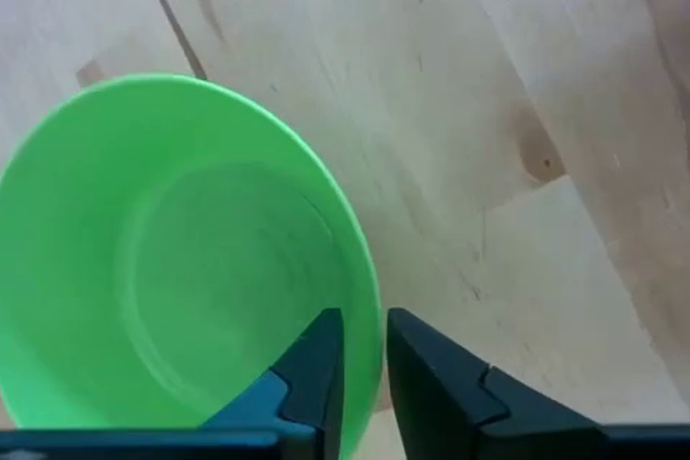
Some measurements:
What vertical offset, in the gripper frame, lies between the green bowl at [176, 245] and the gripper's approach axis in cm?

0.9cm up

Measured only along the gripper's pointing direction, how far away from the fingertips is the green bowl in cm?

approximately 3.7cm

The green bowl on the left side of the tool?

yes

